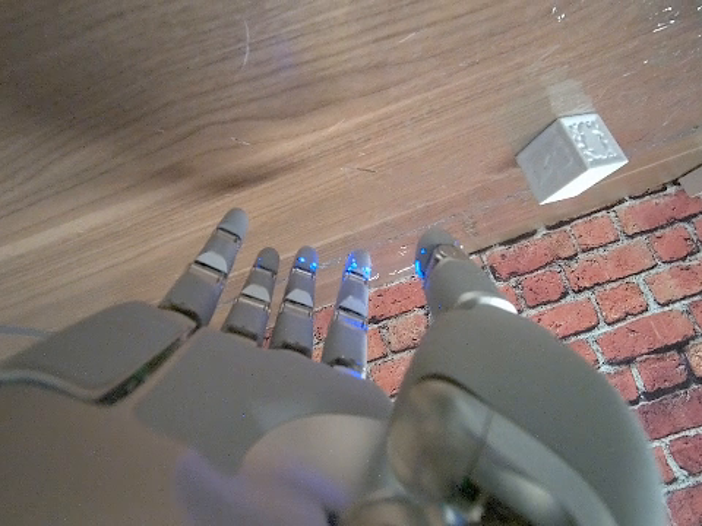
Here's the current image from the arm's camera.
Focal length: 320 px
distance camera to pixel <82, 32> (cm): 11.4
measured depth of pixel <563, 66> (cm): 24.9
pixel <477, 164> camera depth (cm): 34.2
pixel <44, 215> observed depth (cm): 18.1
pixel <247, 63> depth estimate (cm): 15.1
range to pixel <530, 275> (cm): 72.3
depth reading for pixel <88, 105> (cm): 13.7
